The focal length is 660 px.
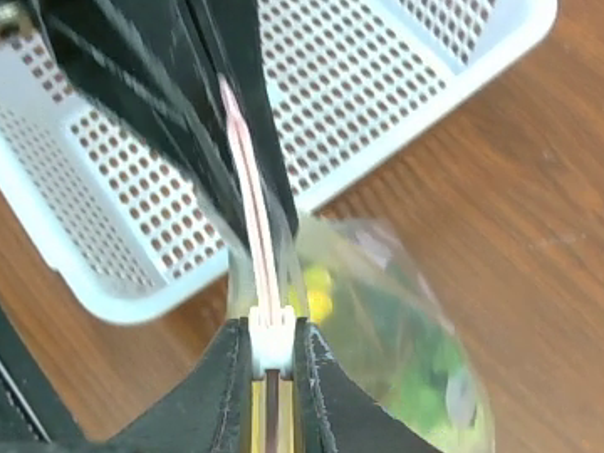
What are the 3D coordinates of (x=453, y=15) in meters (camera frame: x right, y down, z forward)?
(0.110, -0.153, 0.489)

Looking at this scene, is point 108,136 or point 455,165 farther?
point 108,136

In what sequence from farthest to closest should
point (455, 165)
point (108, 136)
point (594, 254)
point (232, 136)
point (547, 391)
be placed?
point (108, 136) → point (455, 165) → point (594, 254) → point (547, 391) → point (232, 136)

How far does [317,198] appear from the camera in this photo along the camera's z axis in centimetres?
38.0

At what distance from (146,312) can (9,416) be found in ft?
0.58

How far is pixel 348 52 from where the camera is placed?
1.745 feet

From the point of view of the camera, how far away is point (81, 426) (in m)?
0.45

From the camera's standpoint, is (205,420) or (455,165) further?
(455,165)

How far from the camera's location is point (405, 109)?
509mm

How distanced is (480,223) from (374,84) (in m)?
0.14

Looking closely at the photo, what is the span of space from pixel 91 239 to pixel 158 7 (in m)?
0.31

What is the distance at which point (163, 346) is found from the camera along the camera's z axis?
46.1 cm

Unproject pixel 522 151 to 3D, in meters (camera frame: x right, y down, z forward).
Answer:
(0.161, -0.054, 0.491)

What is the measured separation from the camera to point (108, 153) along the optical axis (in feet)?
1.70

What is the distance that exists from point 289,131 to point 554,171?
198 mm

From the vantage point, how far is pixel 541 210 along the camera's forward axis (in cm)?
47.3

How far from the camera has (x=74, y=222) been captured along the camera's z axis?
41.6 cm

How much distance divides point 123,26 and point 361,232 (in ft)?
1.15

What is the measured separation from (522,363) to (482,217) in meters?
0.11

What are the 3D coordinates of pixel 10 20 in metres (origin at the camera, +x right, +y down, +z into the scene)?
(-0.079, -0.055, 0.177)

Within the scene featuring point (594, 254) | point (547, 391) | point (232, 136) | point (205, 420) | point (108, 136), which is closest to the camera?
point (205, 420)

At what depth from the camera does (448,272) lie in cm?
46.2

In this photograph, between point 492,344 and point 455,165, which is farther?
point 455,165
